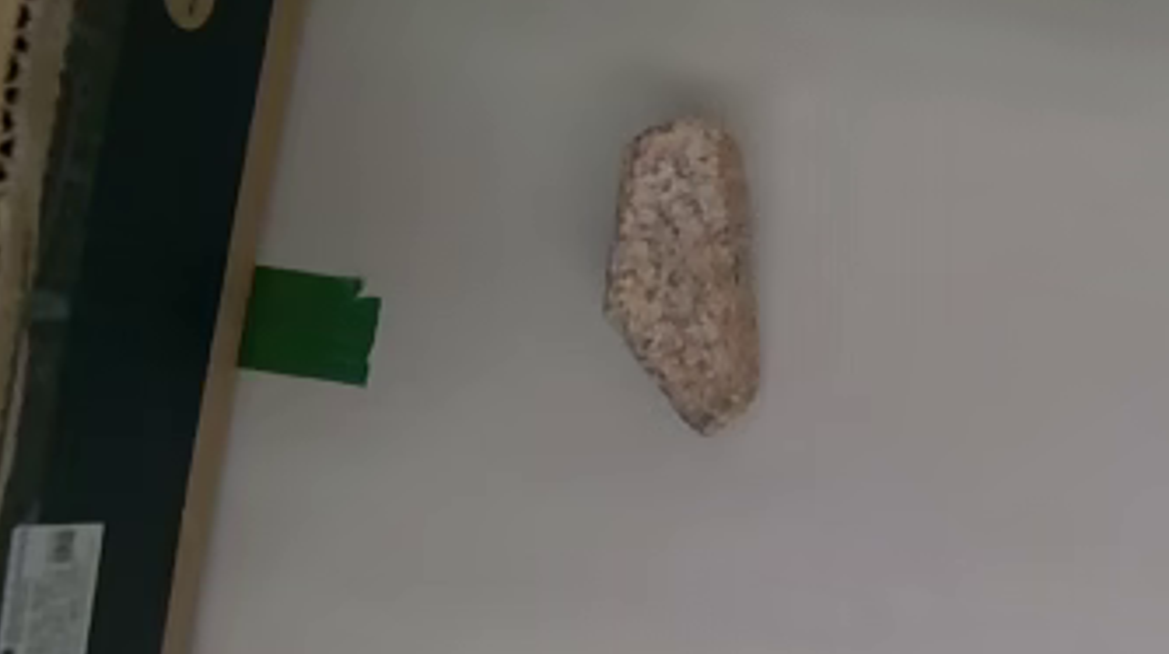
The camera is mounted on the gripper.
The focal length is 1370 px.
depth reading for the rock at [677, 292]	12.0 inches.
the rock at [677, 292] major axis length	2.7 inches.
